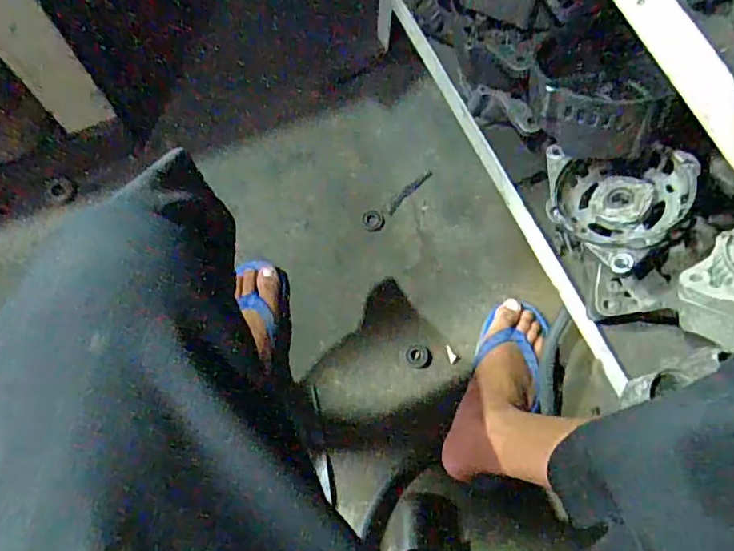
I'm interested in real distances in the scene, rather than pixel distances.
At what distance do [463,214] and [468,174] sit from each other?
0.209ft

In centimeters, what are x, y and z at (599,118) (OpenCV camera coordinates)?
(25.4, -17.2, 59.1)

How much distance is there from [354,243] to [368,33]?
1.154ft

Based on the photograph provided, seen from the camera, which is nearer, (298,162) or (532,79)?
(532,79)

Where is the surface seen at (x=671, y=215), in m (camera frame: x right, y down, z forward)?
(0.314, -0.061, 0.557)

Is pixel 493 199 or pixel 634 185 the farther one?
pixel 493 199

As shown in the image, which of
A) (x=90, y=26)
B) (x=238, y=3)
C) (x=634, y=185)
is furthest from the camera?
(x=238, y=3)

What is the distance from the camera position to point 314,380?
73.1 centimetres

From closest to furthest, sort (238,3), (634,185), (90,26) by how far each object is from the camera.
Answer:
(634,185), (90,26), (238,3)

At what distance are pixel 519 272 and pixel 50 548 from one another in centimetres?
67.1

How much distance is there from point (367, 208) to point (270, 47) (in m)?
0.291

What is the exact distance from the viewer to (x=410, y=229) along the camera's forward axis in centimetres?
81.3

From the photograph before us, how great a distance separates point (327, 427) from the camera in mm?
713

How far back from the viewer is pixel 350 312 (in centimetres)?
76.8

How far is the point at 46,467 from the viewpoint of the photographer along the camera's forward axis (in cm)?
21.6

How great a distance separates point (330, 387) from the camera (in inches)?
28.78

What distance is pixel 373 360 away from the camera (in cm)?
75.1

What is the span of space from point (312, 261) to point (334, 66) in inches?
12.97

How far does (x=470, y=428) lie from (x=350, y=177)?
413 millimetres

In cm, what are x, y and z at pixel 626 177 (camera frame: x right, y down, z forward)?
(28.2, -10.6, 58.7)

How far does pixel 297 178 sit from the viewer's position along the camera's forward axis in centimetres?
83.5

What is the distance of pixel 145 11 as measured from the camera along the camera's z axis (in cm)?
72.8

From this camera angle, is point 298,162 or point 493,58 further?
point 298,162
